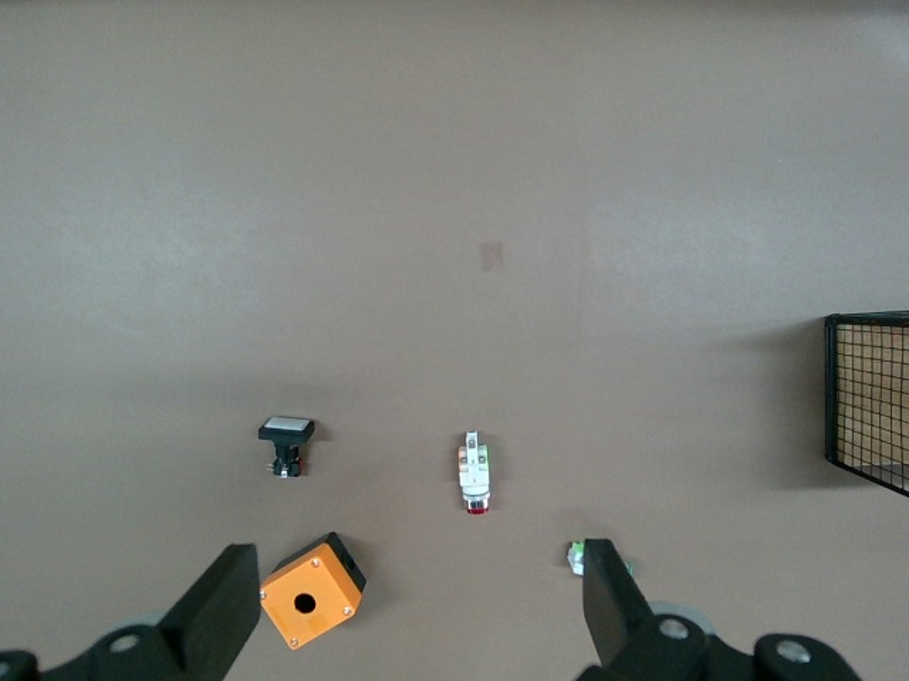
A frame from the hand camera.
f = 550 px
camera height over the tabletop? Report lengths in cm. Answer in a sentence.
The lens's height over the tabletop is 58.3 cm.

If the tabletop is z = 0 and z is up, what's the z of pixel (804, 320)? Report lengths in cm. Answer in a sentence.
Measured up from the tabletop, pixel (804, 320) is at 0.0 cm.

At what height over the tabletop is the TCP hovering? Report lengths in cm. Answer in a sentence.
The fingertips are 42.5 cm off the tabletop.

